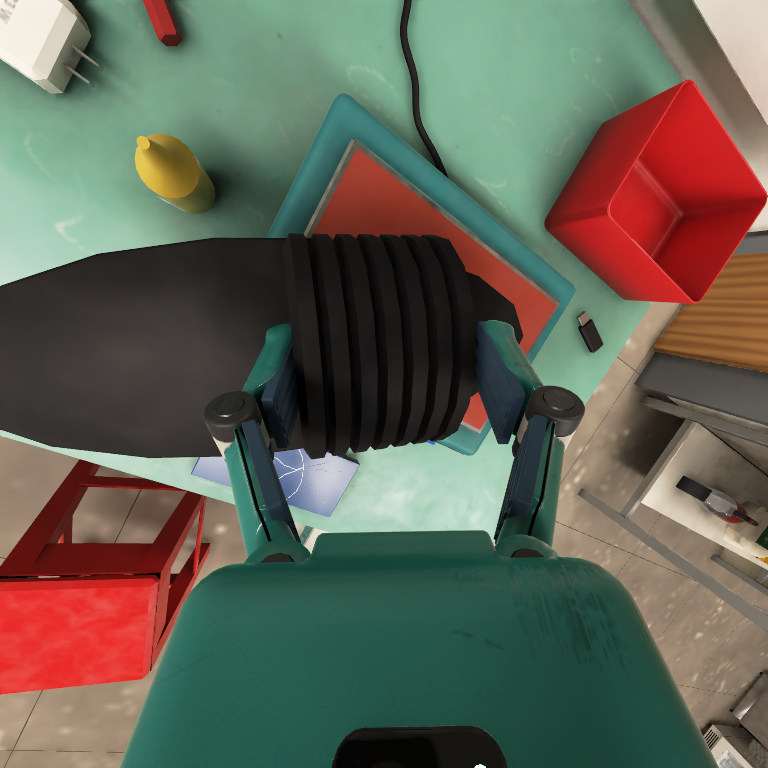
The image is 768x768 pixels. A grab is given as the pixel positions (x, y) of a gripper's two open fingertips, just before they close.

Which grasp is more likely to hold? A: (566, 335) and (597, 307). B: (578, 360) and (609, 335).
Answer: B

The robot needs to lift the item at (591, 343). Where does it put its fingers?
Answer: [[571, 311], [600, 351]]

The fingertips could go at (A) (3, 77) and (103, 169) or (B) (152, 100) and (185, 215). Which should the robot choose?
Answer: B

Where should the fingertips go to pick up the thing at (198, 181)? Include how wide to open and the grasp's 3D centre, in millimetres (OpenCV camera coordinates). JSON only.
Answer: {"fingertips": [[141, 187], [187, 139]], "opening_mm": 40, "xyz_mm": [-134, -134, 206]}

